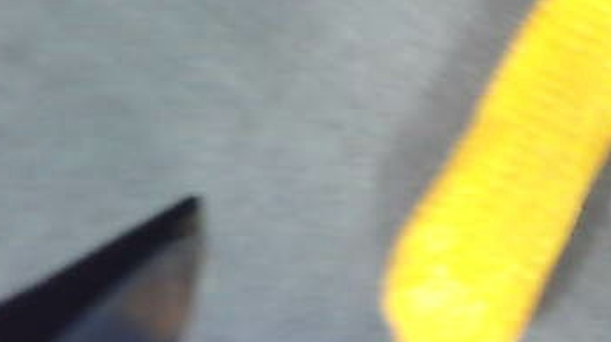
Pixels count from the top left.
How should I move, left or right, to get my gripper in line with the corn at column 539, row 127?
right
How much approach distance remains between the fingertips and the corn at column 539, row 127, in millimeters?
75
